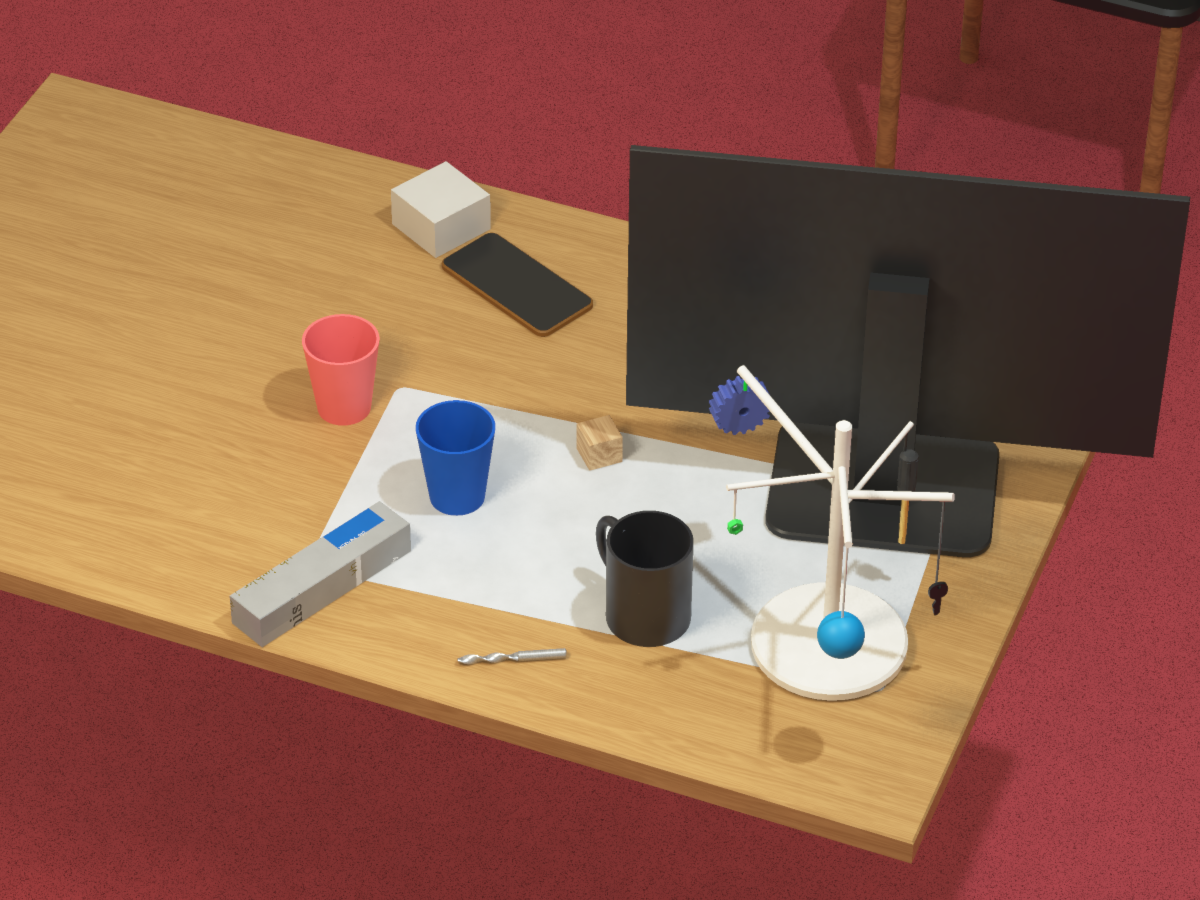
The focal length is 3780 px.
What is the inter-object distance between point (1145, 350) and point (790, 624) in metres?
0.420

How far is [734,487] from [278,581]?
47.1 cm

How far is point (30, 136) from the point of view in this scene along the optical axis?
4.115 metres

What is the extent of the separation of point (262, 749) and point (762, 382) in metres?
1.282

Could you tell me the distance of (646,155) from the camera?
346.5cm

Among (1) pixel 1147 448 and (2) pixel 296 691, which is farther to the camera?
(2) pixel 296 691

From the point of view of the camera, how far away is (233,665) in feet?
15.384

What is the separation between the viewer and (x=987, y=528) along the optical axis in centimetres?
365.7

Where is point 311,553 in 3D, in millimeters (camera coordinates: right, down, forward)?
(-274, 98, 3585)

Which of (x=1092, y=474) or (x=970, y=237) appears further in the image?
(x=1092, y=474)

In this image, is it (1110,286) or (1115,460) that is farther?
(1115,460)

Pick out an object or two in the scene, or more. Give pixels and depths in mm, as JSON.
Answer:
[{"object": "phone", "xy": [517, 284], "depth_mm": 3925}, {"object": "cup", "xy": [456, 454], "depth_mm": 3609}]

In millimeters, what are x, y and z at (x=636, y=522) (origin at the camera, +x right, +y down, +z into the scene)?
(34, 68, 3545)

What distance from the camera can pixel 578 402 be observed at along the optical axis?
3803 mm

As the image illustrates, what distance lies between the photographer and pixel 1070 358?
11.673 ft

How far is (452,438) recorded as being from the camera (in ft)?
12.099

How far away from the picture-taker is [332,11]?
569.7 centimetres

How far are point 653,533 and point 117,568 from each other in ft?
1.702
